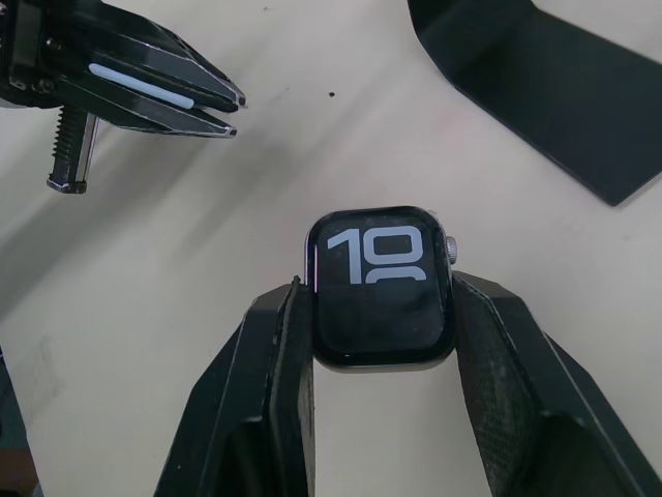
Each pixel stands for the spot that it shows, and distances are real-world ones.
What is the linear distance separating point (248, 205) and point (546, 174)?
133mm

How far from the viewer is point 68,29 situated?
135 millimetres

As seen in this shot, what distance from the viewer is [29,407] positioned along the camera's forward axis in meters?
0.208

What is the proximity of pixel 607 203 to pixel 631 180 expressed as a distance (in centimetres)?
1.0

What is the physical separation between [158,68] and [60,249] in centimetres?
17.8

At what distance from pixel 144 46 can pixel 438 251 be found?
0.111 metres

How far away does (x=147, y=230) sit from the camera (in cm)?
22.7

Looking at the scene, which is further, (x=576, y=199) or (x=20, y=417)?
(x=20, y=417)

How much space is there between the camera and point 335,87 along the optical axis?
8.58 inches

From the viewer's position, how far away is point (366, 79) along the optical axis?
8.35 inches

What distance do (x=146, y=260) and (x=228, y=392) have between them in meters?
0.178

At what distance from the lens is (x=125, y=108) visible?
0.433 feet

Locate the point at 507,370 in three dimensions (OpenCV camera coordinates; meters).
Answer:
(0.027, 0.019, 0.064)

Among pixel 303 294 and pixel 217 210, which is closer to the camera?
pixel 303 294

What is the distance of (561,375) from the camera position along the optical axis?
0.199 feet

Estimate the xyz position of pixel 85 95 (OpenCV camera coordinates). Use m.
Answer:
(-0.083, -0.051, 0.137)

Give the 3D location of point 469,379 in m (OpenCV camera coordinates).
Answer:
(0.029, 0.028, 0.088)

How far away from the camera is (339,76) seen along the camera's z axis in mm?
220

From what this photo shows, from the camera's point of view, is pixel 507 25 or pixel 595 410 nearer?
pixel 595 410

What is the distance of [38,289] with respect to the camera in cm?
24.4

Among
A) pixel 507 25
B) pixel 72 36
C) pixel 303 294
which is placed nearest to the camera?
pixel 303 294

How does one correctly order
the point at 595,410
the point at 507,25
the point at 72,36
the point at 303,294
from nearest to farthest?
the point at 595,410
the point at 303,294
the point at 72,36
the point at 507,25
